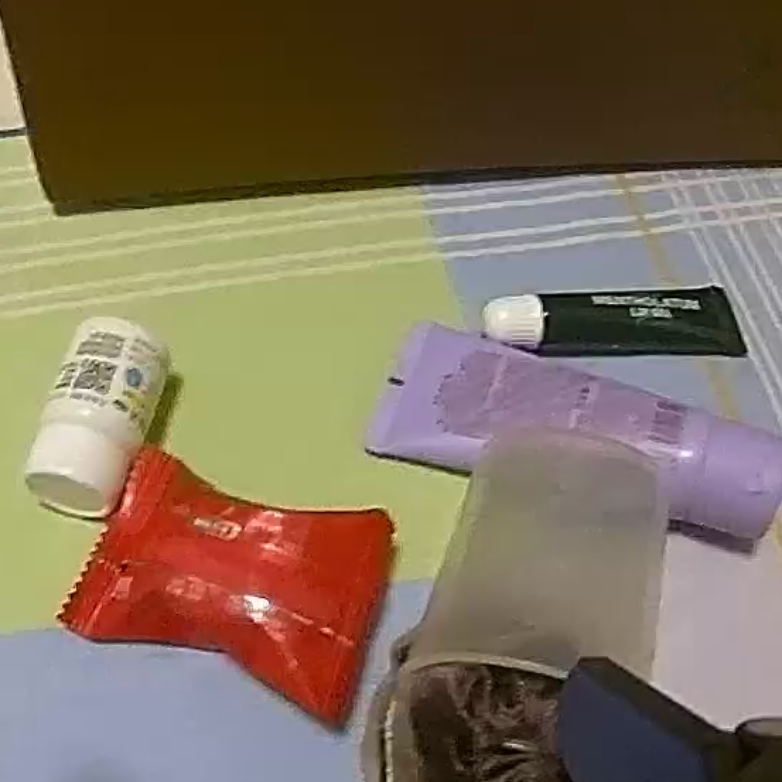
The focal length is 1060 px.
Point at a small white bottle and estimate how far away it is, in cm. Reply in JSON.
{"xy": [102, 403], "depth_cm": 26.1}
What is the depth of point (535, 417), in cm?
26.5
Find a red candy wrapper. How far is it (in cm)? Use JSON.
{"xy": [204, 570], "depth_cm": 24.1}
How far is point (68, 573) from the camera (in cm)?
26.7
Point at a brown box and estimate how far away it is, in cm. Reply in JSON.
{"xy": [487, 2], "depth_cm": 25.9}
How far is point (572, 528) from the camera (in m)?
0.232
